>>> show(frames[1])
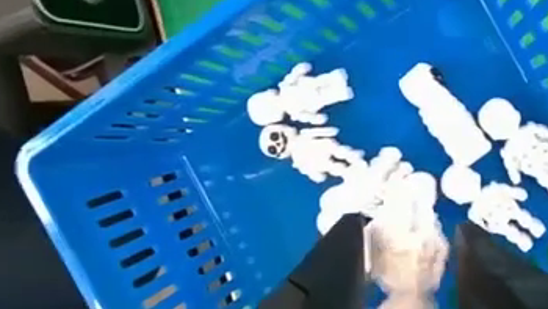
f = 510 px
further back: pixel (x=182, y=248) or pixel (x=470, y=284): pixel (x=182, y=248)
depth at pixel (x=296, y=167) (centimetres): 18.4
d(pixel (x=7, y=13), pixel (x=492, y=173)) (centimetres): 15.7
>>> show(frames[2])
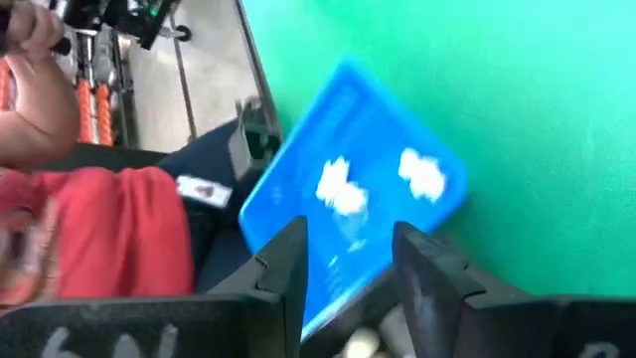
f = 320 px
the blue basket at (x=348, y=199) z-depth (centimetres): 24.9
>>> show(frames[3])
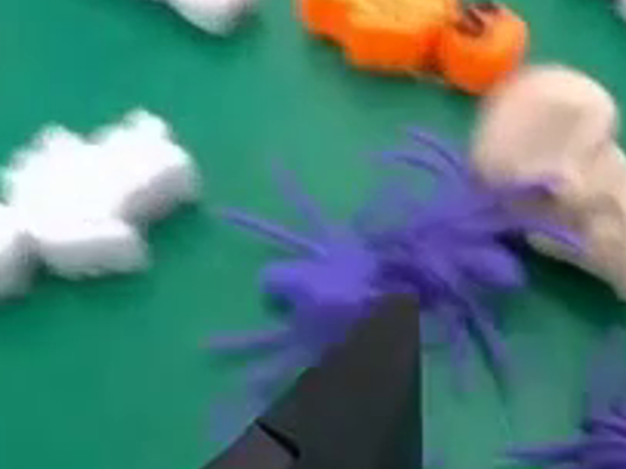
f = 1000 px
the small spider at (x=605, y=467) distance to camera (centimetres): 12.3
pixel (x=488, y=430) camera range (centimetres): 12.8
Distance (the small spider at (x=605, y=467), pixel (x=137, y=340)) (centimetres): 6.3
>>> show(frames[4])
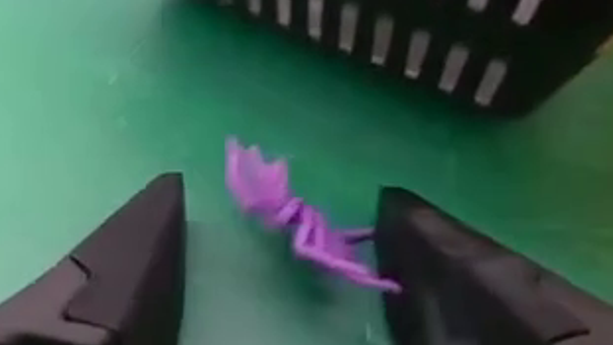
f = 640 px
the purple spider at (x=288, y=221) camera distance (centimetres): 11.2
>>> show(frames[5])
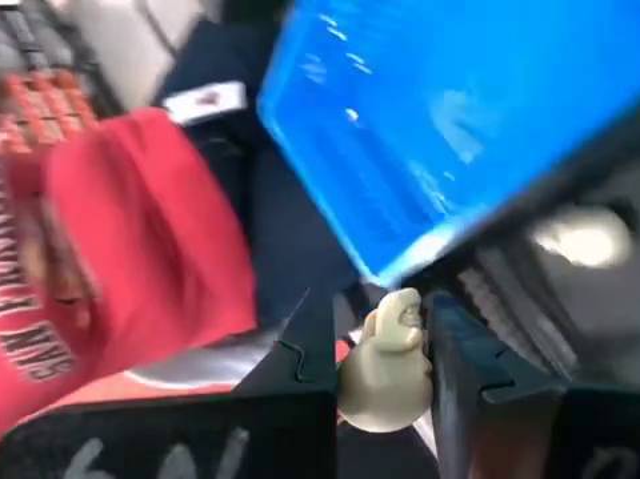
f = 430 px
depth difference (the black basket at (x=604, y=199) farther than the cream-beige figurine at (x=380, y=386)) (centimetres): 6.7
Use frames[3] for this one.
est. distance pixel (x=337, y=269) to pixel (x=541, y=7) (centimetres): 6.1
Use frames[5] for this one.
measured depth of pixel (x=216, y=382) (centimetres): 67.0
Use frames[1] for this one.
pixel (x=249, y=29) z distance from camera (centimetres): 13.7
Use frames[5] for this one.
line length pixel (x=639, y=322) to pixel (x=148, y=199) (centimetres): 48.1
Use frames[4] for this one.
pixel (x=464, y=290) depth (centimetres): 8.1
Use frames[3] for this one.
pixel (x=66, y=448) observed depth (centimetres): 13.2
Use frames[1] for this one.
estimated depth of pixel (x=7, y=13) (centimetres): 16.5
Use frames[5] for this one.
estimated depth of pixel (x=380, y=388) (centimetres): 9.1
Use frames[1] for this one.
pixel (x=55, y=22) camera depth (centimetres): 16.5
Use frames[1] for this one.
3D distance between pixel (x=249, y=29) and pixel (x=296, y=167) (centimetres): 6.3
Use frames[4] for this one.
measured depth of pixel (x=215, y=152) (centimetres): 12.1
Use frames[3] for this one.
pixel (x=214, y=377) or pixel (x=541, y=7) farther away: pixel (x=541, y=7)
